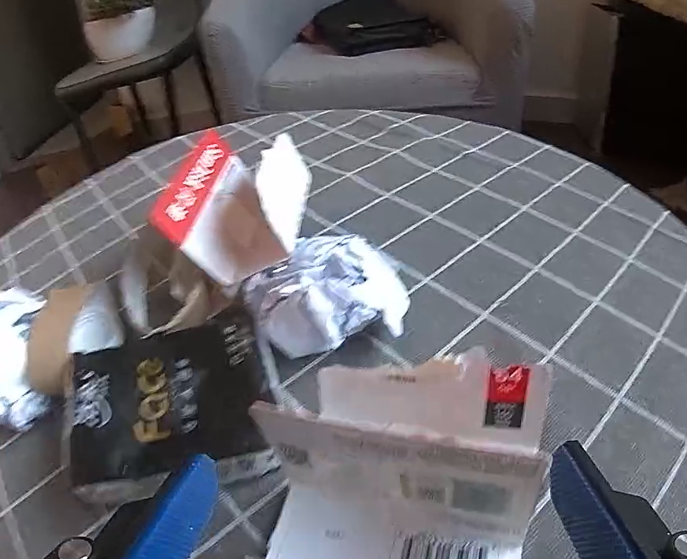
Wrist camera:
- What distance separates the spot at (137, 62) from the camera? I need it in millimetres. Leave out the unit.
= 1131
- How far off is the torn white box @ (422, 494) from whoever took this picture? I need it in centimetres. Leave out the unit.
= 11.4
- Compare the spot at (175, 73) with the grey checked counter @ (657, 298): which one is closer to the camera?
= grey checked counter @ (657, 298)
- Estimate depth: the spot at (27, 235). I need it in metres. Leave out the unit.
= 0.295
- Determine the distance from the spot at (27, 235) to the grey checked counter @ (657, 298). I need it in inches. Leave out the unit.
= 15.2
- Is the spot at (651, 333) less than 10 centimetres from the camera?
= no
